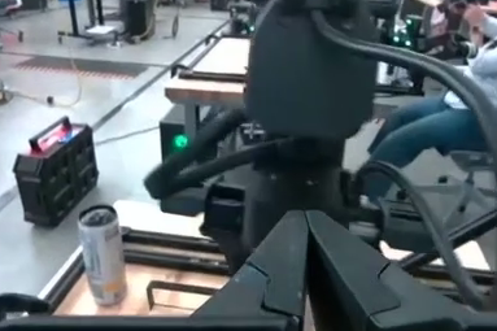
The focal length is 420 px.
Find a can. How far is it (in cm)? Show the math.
Position in the image: (100, 234)
Edges: (84, 258), (122, 252)
Size in pixels = sqrt((122 - 84)^2 + (258 - 252)^2) = 38 px
Physical size: about 5.4 cm
Distance = focal length * physical size / size in pixels = 420 * 5.4 / 38 = 59.7 cm
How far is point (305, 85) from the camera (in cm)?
18.8
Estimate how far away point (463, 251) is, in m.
0.787
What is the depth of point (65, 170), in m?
2.189
